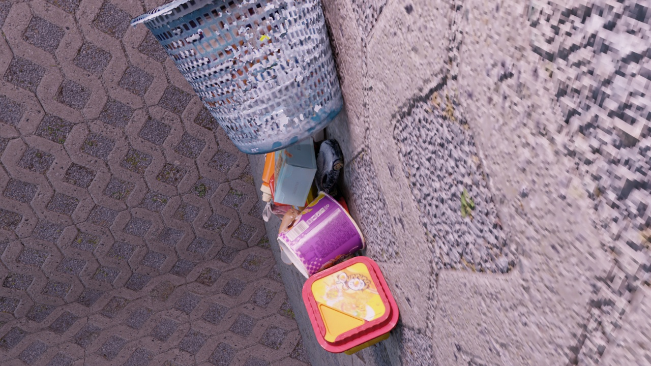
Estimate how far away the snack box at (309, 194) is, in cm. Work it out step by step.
Edges: (268, 184), (317, 195)
Physical size ≈ 9.6 cm
Size in pixels = √((317 - 268)² + (195 - 184)²) = 50 px
Focal length ≈ 470 px
Depth = focal length × physical size / size in pixels = 470 × 9.6 / 50 = 90.2 cm
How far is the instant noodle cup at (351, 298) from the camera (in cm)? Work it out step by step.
Edges: (332, 266), (367, 346)
Physical size ≈ 12.6 cm
Size in pixels = √((367 - 332)² + (346 - 266)²) = 87 px
Depth = focal length × physical size / size in pixels = 470 × 12.6 / 87 = 68.1 cm
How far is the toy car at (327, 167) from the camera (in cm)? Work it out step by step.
Edges: (334, 139), (324, 192)
Physical size ≈ 8.3 cm
Size in pixels = √((334 - 324)² + (192 - 139)²) = 54 px
Depth = focal length × physical size / size in pixels = 470 × 8.3 / 54 = 72.2 cm
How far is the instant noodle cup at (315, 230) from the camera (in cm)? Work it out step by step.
Edges: (283, 261), (340, 204)
Physical size ≈ 12.2 cm
Size in pixels = √((340 - 283)² + (261 - 204)²) = 81 px
Depth = focal length × physical size / size in pixels = 470 × 12.2 / 81 = 70.8 cm
